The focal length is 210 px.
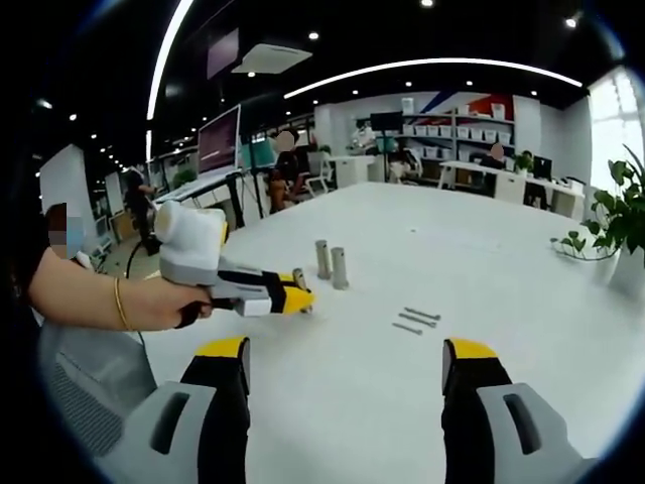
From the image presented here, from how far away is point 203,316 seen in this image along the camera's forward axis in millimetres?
196

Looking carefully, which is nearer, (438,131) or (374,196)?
(374,196)

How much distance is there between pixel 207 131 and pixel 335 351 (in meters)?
0.95

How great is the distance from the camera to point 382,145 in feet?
12.29

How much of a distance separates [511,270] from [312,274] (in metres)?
0.39

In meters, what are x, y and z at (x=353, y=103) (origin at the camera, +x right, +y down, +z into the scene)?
(0.496, -4.145, 5.200)

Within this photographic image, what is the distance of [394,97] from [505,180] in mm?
4119

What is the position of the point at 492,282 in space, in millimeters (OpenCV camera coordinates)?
(268, 63, 293)

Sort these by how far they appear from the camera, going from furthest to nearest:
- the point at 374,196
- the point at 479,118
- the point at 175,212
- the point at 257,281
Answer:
the point at 479,118
the point at 374,196
the point at 257,281
the point at 175,212

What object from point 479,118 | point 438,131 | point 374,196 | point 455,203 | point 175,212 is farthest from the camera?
point 438,131

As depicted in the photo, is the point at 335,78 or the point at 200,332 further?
the point at 335,78

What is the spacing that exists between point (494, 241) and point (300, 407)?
526 millimetres

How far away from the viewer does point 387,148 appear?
148.43 inches

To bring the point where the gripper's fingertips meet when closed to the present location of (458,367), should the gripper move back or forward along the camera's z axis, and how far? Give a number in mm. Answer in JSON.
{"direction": "back", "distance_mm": 27}

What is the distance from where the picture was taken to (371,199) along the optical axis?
2.713 ft

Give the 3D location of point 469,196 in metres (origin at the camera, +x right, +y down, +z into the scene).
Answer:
(0.617, -0.233, 0.837)

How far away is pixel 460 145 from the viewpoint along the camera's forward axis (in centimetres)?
404.2

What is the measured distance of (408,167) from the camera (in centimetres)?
432.2

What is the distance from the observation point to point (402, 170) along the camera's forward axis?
4187 millimetres

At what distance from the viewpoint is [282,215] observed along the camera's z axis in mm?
711

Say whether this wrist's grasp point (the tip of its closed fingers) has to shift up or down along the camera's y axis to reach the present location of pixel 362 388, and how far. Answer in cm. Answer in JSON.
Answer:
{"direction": "down", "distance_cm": 7.9}

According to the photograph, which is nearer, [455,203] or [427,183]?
[455,203]

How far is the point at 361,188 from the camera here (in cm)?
102.8

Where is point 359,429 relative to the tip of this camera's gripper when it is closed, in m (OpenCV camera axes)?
(0.016, 0.100, 0.011)

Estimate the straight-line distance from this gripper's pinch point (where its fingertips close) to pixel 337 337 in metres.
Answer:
0.13

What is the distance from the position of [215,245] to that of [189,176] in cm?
355.1

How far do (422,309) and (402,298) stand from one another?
0.04 meters
